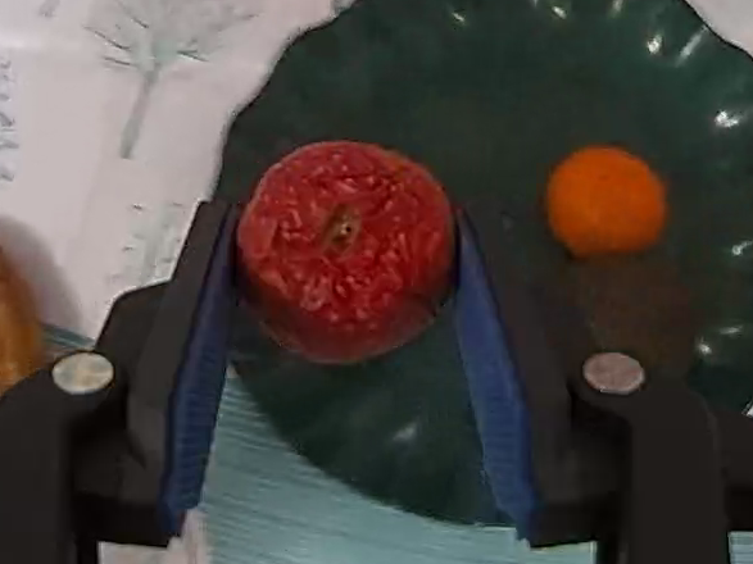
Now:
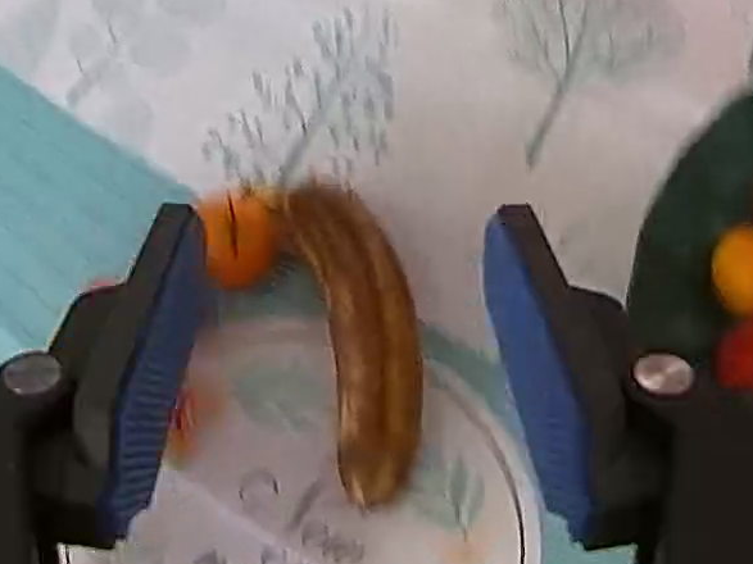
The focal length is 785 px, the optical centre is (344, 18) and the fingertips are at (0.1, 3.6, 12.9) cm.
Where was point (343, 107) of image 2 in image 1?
out of view
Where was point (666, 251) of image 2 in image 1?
[235, 207]
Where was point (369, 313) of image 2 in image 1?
out of view
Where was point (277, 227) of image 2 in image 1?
out of view
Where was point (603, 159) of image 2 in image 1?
[191, 135]
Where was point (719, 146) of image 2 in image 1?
[278, 95]
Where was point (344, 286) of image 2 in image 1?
out of view
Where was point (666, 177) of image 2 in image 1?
[223, 139]
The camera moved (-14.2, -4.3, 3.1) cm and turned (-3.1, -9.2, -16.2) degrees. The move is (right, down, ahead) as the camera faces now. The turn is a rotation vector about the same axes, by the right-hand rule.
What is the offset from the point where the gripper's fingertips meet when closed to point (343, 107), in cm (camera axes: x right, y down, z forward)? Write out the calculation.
Match in image 1: out of view, so can't triangulate
Depth ≈ 38.1 cm
Right of the camera = (x - centre x) · depth / focal length = (343 - 344) · 38.1 / 785 = 0.0 cm
Down from the camera = (y - centre y) · depth / focal length = (107 - 18) · 38.1 / 785 = 4.3 cm
Offset = (right, down, depth) - fingertips = (0.0, 4.3, 38.1) - (0.1, 3.6, 12.9) = (-0.1, 0.7, 25.2) cm
Between the fingers? no
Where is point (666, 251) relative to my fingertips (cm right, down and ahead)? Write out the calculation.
Match in image 1: (235, 207)
Lens distortion: too large to triangulate
Depth ≈ 29.3 cm
Right of the camera ≈ 13.2 cm
Down from the camera ≈ 9.6 cm
Offset = (right, down, depth) - fingertips = (13.2, 9.6, 29.3) - (0.1, 3.6, 12.9) = (13.1, 6.0, 16.4) cm
Between the fingers? no
